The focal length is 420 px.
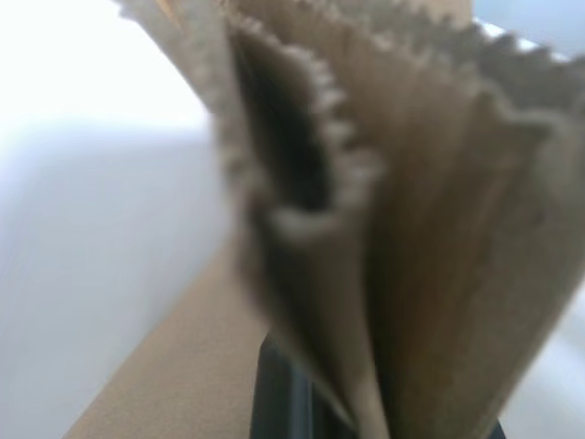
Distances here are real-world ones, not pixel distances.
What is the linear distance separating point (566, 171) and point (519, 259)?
0.040ft

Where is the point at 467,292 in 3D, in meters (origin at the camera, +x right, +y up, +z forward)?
(0.024, -0.010, 0.054)

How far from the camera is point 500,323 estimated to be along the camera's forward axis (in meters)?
0.053

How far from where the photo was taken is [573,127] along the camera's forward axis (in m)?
0.043

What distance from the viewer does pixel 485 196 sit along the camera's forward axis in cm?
5.0

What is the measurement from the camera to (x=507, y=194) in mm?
49

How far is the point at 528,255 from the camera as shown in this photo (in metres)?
0.050

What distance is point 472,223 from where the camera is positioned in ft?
0.170

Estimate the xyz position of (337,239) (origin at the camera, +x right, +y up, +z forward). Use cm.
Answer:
(0.6, -0.3, 5.5)

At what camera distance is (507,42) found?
64 mm

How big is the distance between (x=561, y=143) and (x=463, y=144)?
1.2 centimetres

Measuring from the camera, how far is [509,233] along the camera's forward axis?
5.0 centimetres

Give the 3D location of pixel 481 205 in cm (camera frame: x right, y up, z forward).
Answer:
(2.4, 0.2, 5.1)

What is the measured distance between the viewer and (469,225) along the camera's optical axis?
52 mm
